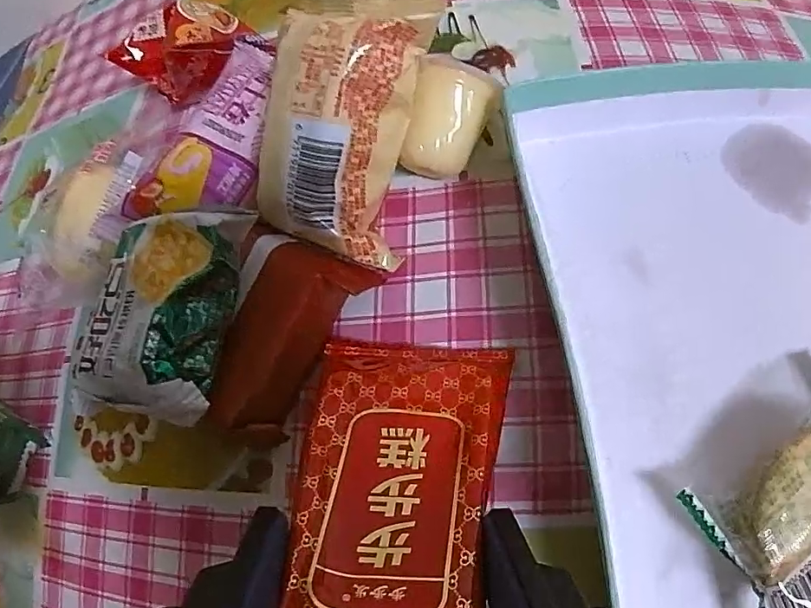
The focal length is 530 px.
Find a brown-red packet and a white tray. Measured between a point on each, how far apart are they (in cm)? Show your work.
Brown-red packet: pixel (282, 334), depth ~ 16.6 cm
White tray: pixel (759, 289), depth ~ 14.8 cm
Offset across the image ~ 16.4 cm
Depth offset = 16.6 - 14.8 = 1.8 cm
Straight-line distance = sqrt(offset across the image**2 + depth offset**2) = sqrt(16.4**2 + 1.8**2) = 16.5 cm
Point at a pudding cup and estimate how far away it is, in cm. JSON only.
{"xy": [450, 112], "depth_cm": 17.0}
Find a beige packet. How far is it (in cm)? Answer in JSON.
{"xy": [342, 117], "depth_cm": 15.2}
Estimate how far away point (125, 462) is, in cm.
20.1
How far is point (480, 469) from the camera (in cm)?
11.9
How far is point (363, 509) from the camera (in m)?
0.117
